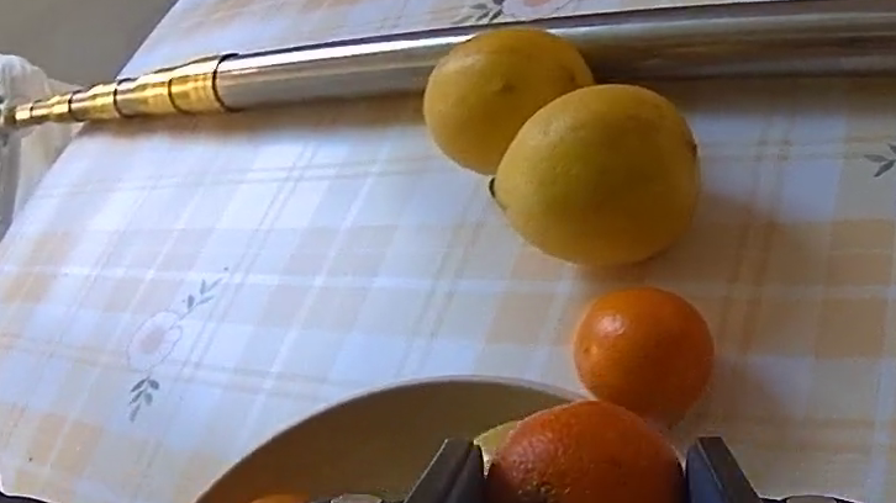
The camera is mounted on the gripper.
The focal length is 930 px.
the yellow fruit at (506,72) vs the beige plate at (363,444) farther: yellow fruit
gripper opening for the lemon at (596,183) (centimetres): 6.2
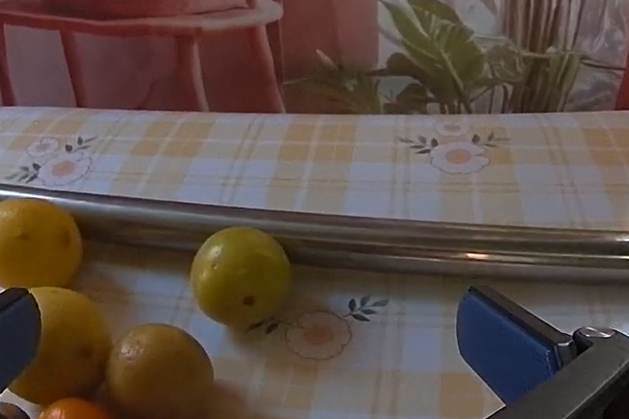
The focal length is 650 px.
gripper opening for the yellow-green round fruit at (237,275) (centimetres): 4.7
